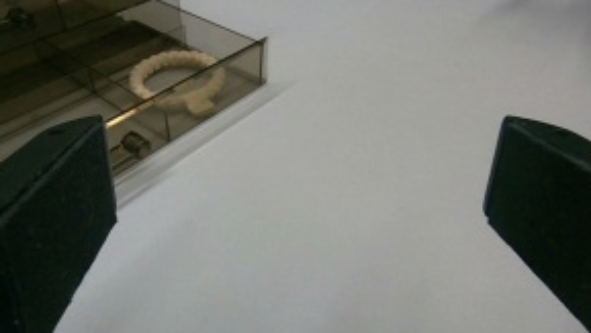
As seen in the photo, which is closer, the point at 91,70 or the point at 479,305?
the point at 479,305

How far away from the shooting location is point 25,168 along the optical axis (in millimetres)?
72

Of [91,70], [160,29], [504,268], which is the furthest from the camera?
[160,29]

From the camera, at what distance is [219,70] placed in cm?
23.2

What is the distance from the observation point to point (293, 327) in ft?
0.505

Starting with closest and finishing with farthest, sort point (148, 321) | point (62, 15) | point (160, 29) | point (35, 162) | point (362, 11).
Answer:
point (35, 162), point (148, 321), point (62, 15), point (160, 29), point (362, 11)

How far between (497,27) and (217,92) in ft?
0.794

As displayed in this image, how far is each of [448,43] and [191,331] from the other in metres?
0.275

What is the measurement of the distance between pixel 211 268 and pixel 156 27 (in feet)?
0.653

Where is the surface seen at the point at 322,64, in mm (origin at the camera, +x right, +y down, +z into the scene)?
(18, -69, 301)

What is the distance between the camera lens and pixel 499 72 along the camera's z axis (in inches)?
11.80

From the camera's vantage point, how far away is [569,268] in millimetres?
80

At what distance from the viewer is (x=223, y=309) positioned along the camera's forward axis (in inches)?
6.21

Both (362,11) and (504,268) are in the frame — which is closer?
(504,268)

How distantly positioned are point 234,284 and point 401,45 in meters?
0.231

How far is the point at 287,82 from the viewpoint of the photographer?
0.922ft

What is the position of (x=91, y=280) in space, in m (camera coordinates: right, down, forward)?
(-0.077, 0.043, 0.164)

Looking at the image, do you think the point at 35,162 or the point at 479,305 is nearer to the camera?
the point at 35,162

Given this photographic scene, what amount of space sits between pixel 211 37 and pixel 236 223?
0.139 metres

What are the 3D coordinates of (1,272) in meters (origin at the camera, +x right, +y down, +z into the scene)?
(-0.043, 0.015, 0.061)

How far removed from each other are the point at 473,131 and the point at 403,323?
0.130 meters

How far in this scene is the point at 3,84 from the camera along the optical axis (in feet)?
0.829

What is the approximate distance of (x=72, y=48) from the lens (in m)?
0.274
